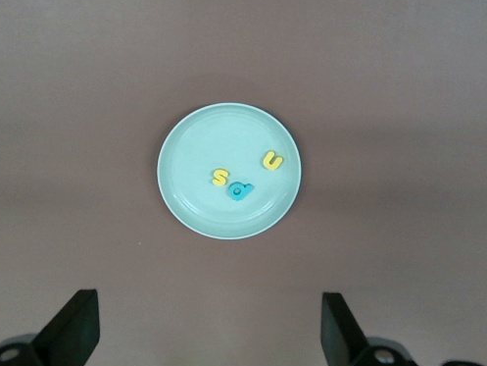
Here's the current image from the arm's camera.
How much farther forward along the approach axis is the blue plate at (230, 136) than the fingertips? Approx. 14.7 inches.
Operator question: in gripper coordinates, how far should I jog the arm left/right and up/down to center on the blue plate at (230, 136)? Right 0.1 inches, up 2.1 inches.
